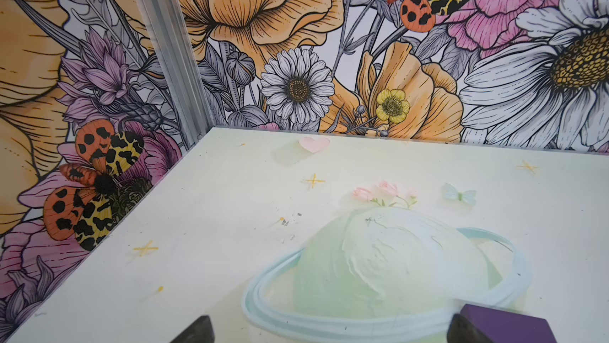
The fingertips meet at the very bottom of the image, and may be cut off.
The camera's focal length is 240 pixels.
Question: Report the distance the purple block at pixel <517, 339> lies ahead of the fingertips along the gripper's heading. Answer in centimetres.
Answer: 5.0 cm.

Question: Horizontal and vertical move so the jaws point at the purple block at pixel <517, 339>? Answer in centimetres.
Answer: Right: 13.7 cm and down: 8.2 cm.

